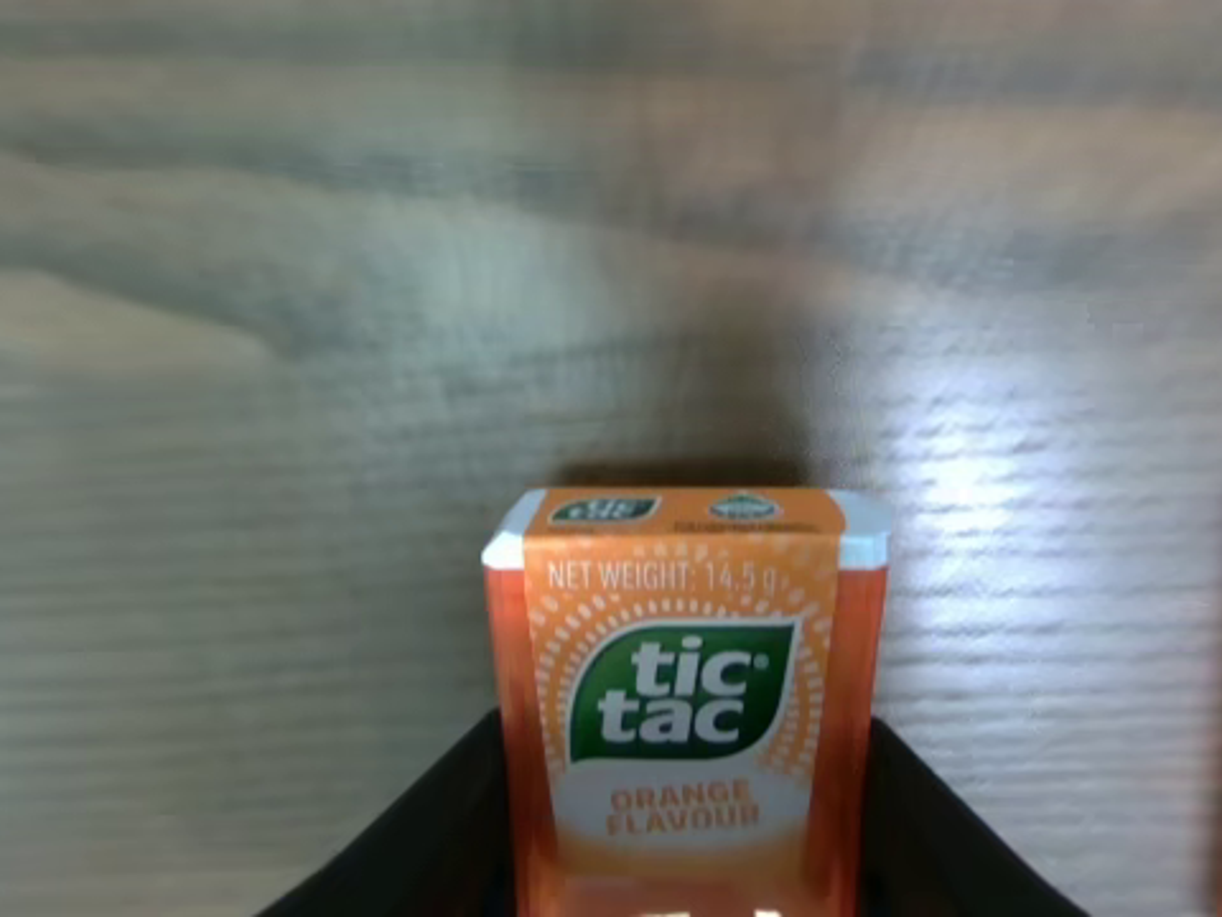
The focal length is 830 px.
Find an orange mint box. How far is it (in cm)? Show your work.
Pixel: (683, 599)
Edges: (502, 703), (869, 703)
Size in the image = 869 - 502 = 367 px
Actual size ~ 3.5 cm
Depth = focal length * actual size / size in the image = 830 * 3.5 / 367 = 7.9 cm
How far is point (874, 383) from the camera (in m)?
0.100
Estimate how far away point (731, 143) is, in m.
0.094
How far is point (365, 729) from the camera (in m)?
0.113
